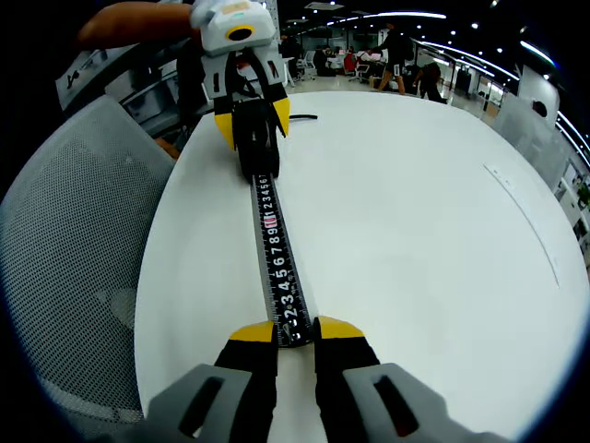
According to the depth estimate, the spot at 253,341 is 8 centimeters from the camera.
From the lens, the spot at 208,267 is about 16 centimeters away.
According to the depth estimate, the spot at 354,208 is 19 centimeters from the camera.
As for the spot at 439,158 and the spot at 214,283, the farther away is the spot at 439,158.
